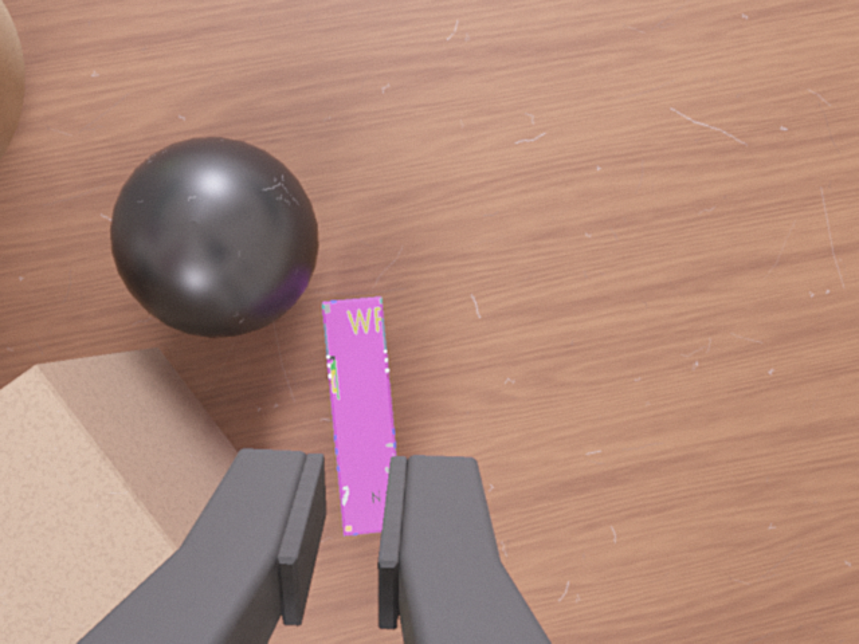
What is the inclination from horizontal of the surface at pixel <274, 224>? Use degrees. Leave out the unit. 42
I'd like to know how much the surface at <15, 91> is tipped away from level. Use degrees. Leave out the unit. 82
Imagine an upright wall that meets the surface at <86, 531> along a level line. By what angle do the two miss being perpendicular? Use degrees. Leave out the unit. 0
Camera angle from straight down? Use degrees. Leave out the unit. 4
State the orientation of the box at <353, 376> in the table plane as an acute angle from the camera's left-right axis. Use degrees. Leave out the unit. 85
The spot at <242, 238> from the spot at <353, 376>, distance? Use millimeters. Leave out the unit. 60
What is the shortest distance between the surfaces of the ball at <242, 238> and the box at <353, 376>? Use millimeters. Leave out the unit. 8
